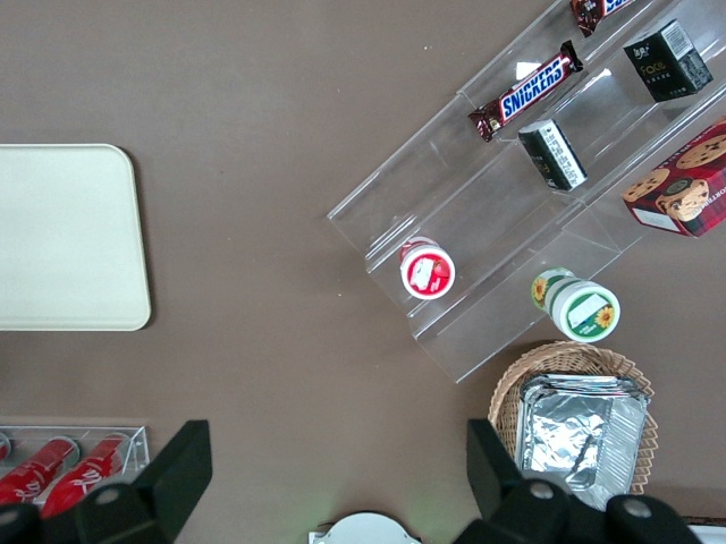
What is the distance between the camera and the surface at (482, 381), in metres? 0.656
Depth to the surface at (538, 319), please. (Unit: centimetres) 56.8
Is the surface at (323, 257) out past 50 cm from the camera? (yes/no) Yes.
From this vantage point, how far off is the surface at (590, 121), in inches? 21.7
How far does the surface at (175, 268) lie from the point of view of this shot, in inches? 24.4
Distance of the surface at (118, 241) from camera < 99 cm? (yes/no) Yes.
